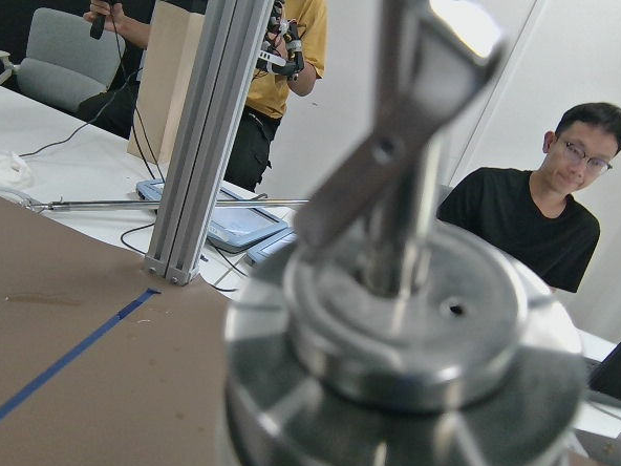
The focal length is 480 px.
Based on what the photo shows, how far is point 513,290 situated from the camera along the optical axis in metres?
0.14

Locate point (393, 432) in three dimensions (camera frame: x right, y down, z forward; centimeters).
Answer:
(2.0, 4.9, 11.9)

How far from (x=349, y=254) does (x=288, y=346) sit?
0.03 m

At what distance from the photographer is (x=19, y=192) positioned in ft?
3.04

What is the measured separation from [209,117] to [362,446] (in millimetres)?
499

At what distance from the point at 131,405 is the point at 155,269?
0.22 meters

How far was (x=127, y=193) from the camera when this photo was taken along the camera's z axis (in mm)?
1090

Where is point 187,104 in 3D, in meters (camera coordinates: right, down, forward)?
(-0.142, -0.148, 0.562)

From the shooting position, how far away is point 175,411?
465 mm

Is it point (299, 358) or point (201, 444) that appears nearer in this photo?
point (299, 358)

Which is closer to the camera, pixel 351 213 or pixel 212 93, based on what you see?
pixel 351 213

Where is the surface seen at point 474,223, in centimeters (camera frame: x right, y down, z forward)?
(51.1, -3.1, 150.4)

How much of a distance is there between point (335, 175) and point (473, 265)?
5.1 centimetres

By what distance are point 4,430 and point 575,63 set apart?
2.43m

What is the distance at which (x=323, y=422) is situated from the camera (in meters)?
0.12

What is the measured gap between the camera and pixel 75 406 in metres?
0.43

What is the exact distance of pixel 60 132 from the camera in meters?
1.28

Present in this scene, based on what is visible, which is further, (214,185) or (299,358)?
(214,185)

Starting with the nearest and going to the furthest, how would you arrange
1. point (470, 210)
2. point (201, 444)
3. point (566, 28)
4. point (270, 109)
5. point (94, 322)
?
point (201, 444) < point (94, 322) < point (470, 210) < point (270, 109) < point (566, 28)

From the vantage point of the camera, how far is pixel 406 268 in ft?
0.44

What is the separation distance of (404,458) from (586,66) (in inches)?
97.15

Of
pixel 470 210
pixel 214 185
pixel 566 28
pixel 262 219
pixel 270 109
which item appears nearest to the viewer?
pixel 214 185

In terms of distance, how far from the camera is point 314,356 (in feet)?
0.41
